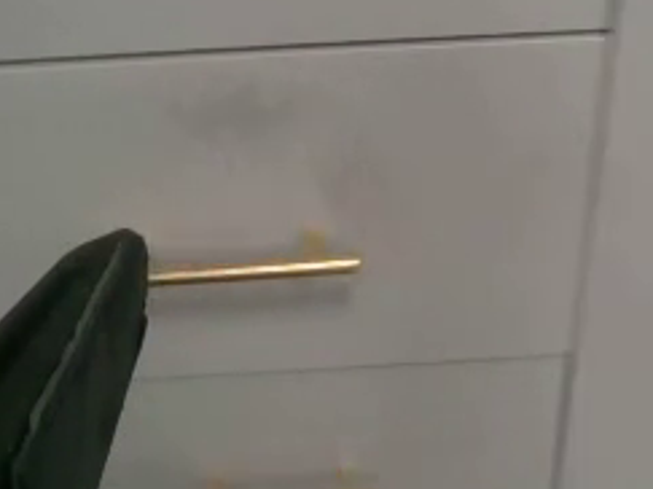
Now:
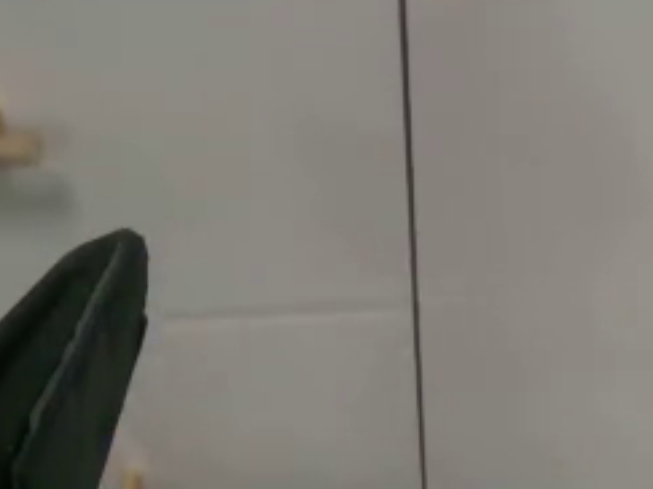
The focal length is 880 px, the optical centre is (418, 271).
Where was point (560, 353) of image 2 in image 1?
out of view
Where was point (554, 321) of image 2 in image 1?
out of view
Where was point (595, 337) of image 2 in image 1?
out of view
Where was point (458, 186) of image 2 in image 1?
out of view
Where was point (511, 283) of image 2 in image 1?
out of view
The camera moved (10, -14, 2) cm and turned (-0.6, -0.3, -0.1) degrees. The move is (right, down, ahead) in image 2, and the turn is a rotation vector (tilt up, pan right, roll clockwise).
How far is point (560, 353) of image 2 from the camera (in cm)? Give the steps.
In image 1: out of view, so can't triangulate
Estimated depth ≈ 39.3 cm
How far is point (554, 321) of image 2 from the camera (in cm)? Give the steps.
In image 1: out of view, so can't triangulate
Estimated depth ≈ 37.8 cm
